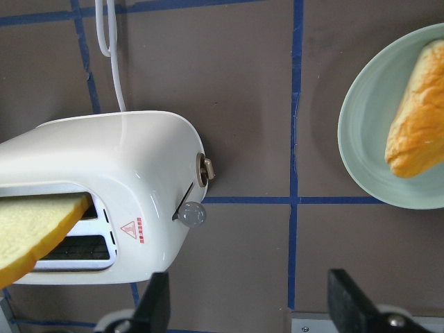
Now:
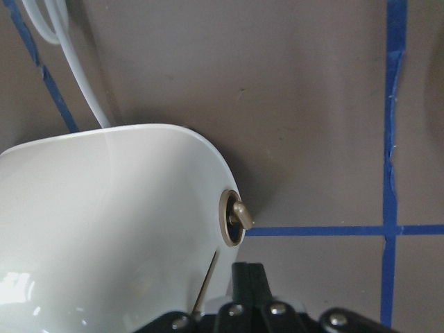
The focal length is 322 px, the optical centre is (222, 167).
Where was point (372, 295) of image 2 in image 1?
[283, 251]
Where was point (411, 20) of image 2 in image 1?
[303, 77]
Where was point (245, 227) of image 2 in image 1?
[209, 177]
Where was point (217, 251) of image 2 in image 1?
[193, 183]
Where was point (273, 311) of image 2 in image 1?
on the gripper
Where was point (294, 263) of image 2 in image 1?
[234, 225]
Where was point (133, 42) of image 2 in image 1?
[155, 67]
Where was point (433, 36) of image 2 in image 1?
[313, 87]
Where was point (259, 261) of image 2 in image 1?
[211, 224]
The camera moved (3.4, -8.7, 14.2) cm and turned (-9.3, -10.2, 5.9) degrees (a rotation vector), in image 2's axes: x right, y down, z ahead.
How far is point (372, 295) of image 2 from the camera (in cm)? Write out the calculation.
In image 1: (283, 251)
Lens distortion: small
Corrected for the turn = (283, 251) rotated by (9.3, 10.2, -5.9) degrees = (349, 190)
Disparity in y = 190 - 295 = -105 px
Pixels from centre = 190 - 167 = 23 px
Depth = (focal length * move down - pixels from centre * move ahead) / disparity = (322 * (-8.7) - 23 * 14.2) / (-105) = (-2801.4 - 326.6) / (-105) = -3128 / (-105) = 29.8 cm
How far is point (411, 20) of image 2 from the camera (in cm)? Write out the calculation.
In image 1: (303, 77)
Lens distortion: small
Corrected for the turn = (303, 77) rotated by (9.3, 10.2, -5.9) degrees = (361, -3)
Disparity in x = 361 - 411 = -50 px
Pixels from centre = 361 - 222 = 139 px
Depth = (focal length * move right - pixels from centre * move ahead) / disparity = (322 * 3.4 - 139 * 14.2) / (-50) = (1094.8 - 1973.8) / (-50) = -879 / (-50) = 17.6 cm
